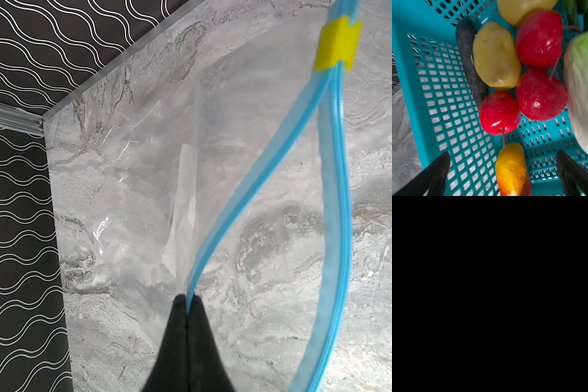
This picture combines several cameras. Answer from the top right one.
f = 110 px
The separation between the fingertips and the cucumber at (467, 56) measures 5.9in.
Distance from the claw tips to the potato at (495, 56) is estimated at 4.2in.
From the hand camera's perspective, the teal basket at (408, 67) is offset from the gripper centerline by 2.1in up.
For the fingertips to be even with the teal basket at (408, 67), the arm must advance 3.0in.
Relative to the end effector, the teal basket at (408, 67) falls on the left.
